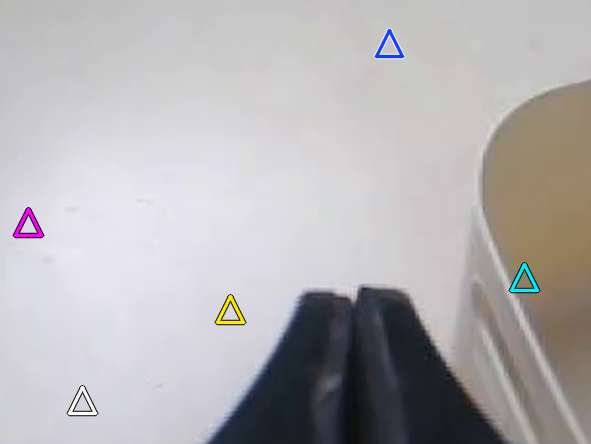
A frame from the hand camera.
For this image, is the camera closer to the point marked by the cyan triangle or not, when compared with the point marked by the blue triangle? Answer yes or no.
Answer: yes
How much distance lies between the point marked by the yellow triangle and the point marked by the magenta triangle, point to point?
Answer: 107 mm or so.
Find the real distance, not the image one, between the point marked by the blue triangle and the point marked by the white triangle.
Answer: Approximately 246 mm.
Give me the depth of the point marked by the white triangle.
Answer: I'd say 414 mm.
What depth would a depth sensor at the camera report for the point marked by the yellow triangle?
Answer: Approximately 435 mm.
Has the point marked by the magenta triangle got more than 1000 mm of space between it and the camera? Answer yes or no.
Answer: no
